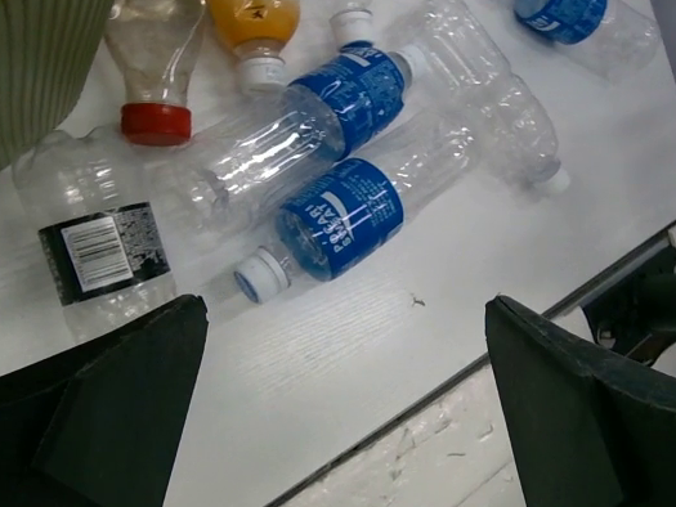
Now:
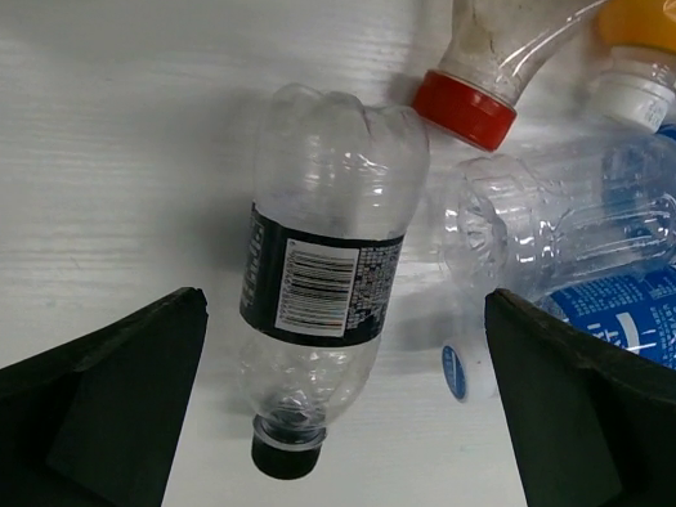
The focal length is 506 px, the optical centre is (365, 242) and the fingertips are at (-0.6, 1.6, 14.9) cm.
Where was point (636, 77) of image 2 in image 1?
[252, 59]
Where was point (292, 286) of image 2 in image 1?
[80, 258]
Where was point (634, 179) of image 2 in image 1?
[284, 116]
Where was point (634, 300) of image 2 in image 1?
[329, 183]
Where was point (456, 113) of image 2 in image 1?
[149, 122]
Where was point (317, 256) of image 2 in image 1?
[85, 231]
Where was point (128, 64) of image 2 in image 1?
out of view
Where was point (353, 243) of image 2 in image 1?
[105, 214]
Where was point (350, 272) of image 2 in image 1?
[114, 232]
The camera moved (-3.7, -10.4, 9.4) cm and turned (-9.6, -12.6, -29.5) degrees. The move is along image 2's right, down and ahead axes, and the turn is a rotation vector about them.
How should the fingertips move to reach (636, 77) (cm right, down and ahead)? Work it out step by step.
Match in image 1: (252, 59)
Lens distortion: small
Corrected for the turn = (252, 59) rotated by (9.6, 12.6, 29.5) degrees = (491, -46)
Shift in x = 491 − 636 = -145 px
Pixels from centre = 491 − 365 = 126 px
Depth = (focal length × move right − pixels from centre × move ahead) / shift = (506 × (-3.7) − 126 × 9.4) / (-145) = (-1872.2 − 1184.4) / (-145) = -3056.6 / (-145) = 21.1 cm
Right of the camera ≈ 11.5 cm
Down from the camera ≈ -6.9 cm
From the fingertips = (right, down, depth) − fingertips = (11.5, -6.9, 21.1) − (-0.6, 1.6, 14.9) = (12.1, -8.5, 6.2) cm
If I closed now, would that point be between the fingertips? no
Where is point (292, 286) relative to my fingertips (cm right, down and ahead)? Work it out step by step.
Match in image 1: (80, 258)
Lens distortion: small
Corrected for the turn = (80, 258) rotated by (9.6, 12.6, 29.5) degrees = (249, 71)
Shift in y = 71 − 286 = -215 px
Pixels from centre = 71 − 242 = -171 px
Depth = (focal length × move down − pixels from centre × move ahead) / shift = (506 × (-10.4) − (-171) × 9.4) / (-215) = (-5262.4 − (-1607.4)) / (-215) = -3655 / (-215) = 17.0 cm
Right of the camera = (x − centre x) × depth / focal length = (292 − 365) × 17.0 / 506 = -2.5 cm
Down from the camera = (y − centre y) × depth / focal length = (286 − 242) × 17.0 / 506 = 1.5 cm
From the fingertips = (right, down, depth) − fingertips = (-2.5, 1.5, 17.0) − (-0.6, 1.6, 14.9) = (-1.9, -0.1, 2.1) cm
If I closed now, would that point be between the fingertips? maybe
